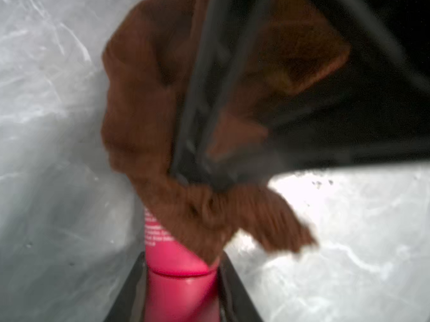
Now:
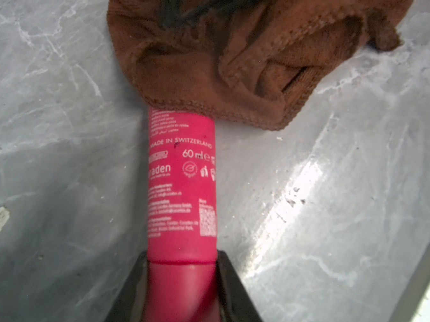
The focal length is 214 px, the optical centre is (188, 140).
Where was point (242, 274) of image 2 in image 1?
[257, 264]
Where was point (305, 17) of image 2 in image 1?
moved
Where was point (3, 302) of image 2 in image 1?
out of view
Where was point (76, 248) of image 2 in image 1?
[68, 235]
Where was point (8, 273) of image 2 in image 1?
out of view
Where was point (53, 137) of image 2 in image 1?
[37, 109]
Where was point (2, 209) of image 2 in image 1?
out of view
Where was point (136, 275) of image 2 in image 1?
on the gripper
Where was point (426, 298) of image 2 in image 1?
out of view
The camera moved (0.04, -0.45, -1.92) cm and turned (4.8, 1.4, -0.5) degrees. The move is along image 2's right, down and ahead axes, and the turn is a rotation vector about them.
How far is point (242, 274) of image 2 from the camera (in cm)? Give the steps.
Match in image 1: (257, 264)
Lens distortion: small, but non-square pixels can throw off triangulation
Depth by eye ≈ 11.5 cm
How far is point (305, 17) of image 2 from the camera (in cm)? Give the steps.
Match in image 1: it moved, so can't triangulate
Depth by eye ≈ 10.2 cm
